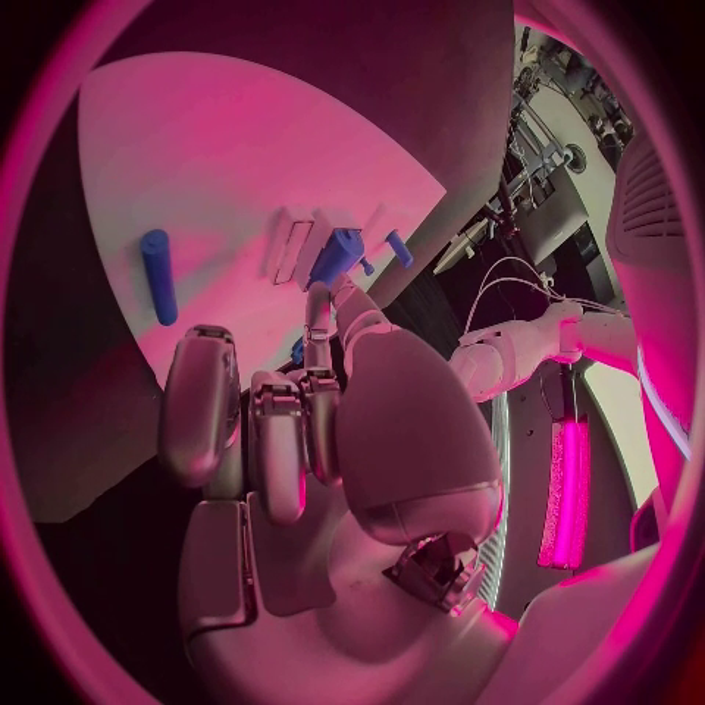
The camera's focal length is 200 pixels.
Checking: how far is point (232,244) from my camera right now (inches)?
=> About 4.2 inches
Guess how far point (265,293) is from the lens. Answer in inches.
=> About 6.9 inches
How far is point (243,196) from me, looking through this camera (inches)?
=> About 3.4 inches
